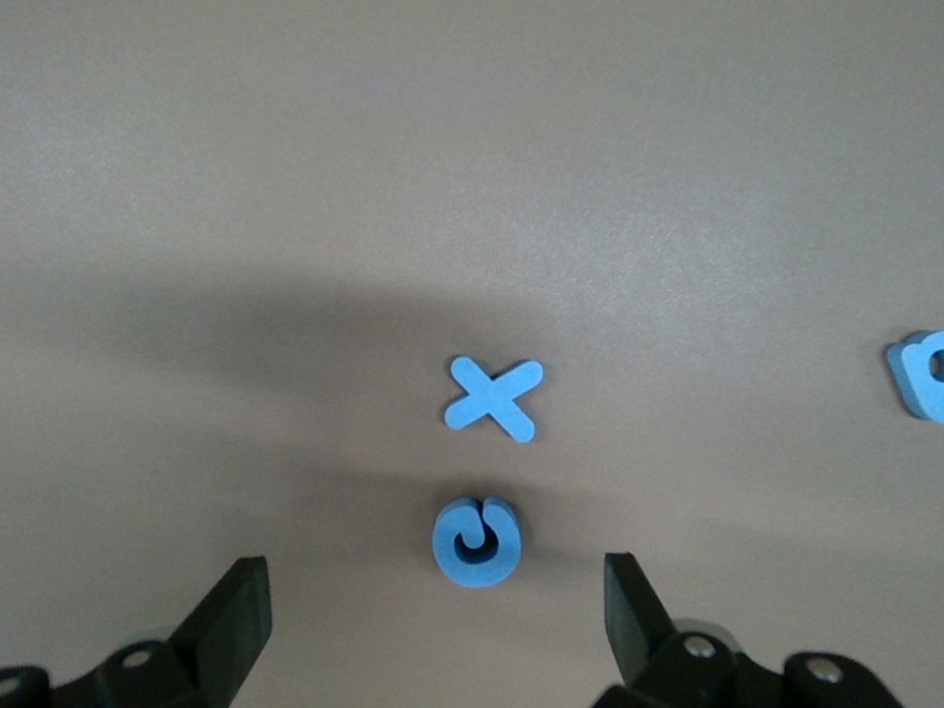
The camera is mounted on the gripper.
<question>From the tips of the fingers, how far forward along the approach axis is the blue X-shaped letter, in cm? Answer in a sentence.</question>
<answer>For the fingertips to be even with the blue X-shaped letter, the arm must advance 3.7 centimeters.</answer>
<question>If I want the jaws centered on the blue X-shaped letter vertically in the wrist view, how far up or down do I go, in cm? Answer in a sentence.</question>
<answer>For the arm to point straight at the blue X-shaped letter, its up/down shift in the gripper's own frame is 4.2 centimeters up.</answer>
<question>To grab the blue X-shaped letter, do I steer left or right? Answer in a sentence.</question>
<answer>The lateral correction needed for the blue X-shaped letter is to the right.</answer>
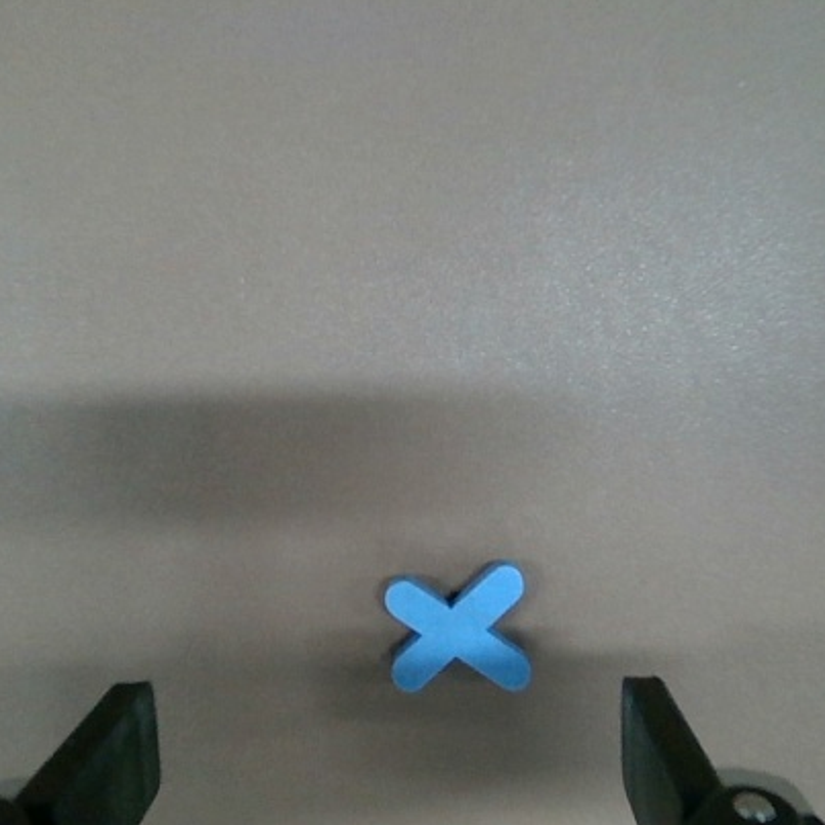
<question>From the tips of the fingers, how far forward along the approach axis is the blue X-shaped letter, in cm? Answer in a sentence.</question>
<answer>For the fingertips to be even with the blue X-shaped letter, the arm must advance 1.6 centimeters.</answer>
<question>If I want the jaws centered on the blue X-shaped letter vertically in the wrist view, how far up or down do I go, in cm? Answer in a sentence.</question>
<answer>For the arm to point straight at the blue X-shaped letter, its up/down shift in the gripper's own frame is 0.7 centimeters up.</answer>
<question>To grab the blue X-shaped letter, do I steer left or right? Answer in a sentence.</question>
<answer>The lateral correction needed for the blue X-shaped letter is to the right.</answer>
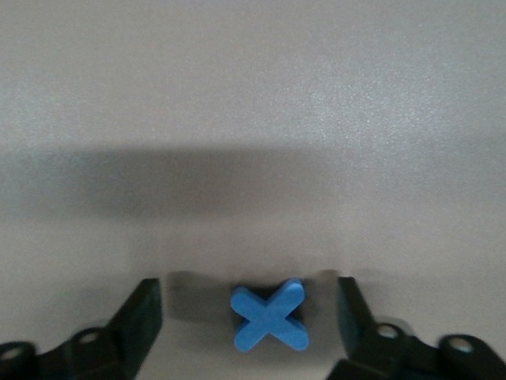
<question>If I want the jaws centered on the blue X-shaped letter vertically in the wrist view, how far up or down do I go, in cm? Answer in a sentence.</question>
<answer>For the arm to point straight at the blue X-shaped letter, its up/down shift in the gripper's own frame is 0.5 centimeters down.</answer>
